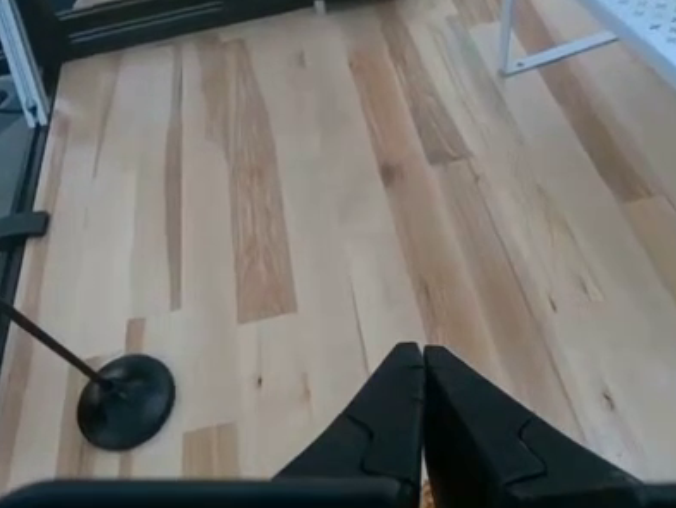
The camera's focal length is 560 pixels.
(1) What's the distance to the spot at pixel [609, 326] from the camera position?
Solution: Somewhere near 374 mm.
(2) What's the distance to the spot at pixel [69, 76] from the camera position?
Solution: Somewhere near 657 mm.
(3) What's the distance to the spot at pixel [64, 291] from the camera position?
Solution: Somewhere near 471 mm.
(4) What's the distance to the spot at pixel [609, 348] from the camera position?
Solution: Somewhere near 365 mm.
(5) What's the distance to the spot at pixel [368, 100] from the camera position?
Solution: Somewhere near 551 mm.
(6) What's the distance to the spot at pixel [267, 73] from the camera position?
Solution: Somewhere near 602 mm.
